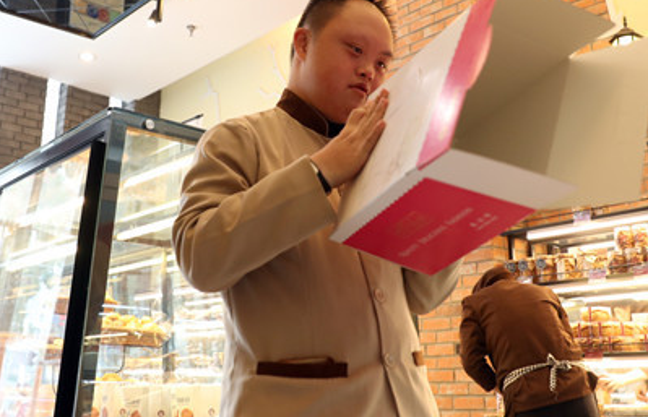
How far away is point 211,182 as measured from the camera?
3.93 feet

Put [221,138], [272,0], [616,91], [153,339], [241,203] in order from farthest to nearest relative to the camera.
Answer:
1. [272,0]
2. [153,339]
3. [221,138]
4. [241,203]
5. [616,91]

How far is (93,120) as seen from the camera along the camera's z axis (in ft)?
8.11

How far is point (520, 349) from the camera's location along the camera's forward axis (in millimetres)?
3208

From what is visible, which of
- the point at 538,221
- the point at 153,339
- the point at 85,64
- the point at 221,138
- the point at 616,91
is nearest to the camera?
the point at 616,91

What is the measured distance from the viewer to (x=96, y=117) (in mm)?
2420

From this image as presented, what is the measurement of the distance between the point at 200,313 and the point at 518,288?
151cm

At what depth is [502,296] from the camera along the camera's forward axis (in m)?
3.32

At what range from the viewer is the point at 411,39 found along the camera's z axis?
209 inches

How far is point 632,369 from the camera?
4.24 m

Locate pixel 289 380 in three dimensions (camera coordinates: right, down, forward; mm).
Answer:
(-53, 265, 1102)

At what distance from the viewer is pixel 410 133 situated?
848 millimetres

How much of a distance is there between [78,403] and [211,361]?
0.63 metres

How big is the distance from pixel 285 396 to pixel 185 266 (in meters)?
0.25

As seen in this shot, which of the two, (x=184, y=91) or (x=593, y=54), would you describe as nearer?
(x=593, y=54)

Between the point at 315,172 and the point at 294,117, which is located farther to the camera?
the point at 294,117

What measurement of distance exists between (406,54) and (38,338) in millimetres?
3565

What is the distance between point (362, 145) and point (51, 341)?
185cm

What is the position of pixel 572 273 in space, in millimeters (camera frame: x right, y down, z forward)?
(1585, 412, 4540)

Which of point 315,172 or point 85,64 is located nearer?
point 315,172

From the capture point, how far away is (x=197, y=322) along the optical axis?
107 inches

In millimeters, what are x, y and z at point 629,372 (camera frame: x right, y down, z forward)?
(1799, 964, 4226)

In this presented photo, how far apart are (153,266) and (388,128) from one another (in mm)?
1800
